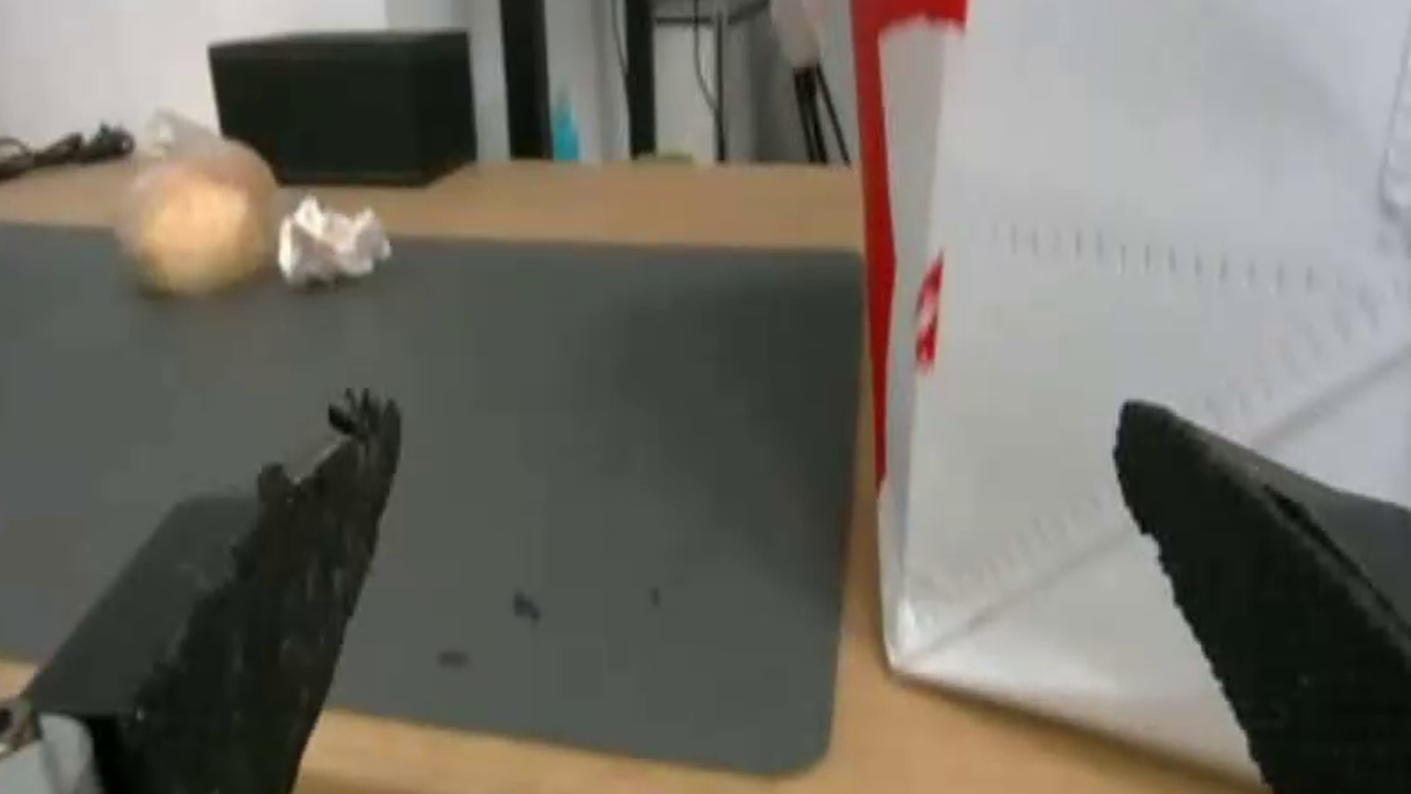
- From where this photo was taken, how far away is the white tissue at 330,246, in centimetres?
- About 52.3 centimetres from the camera.
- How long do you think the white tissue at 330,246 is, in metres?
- It measures roughly 0.061 metres.
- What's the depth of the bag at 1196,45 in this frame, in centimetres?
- It's 18.0 centimetres away.
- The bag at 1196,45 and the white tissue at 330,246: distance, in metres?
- Estimated: 0.474 metres.
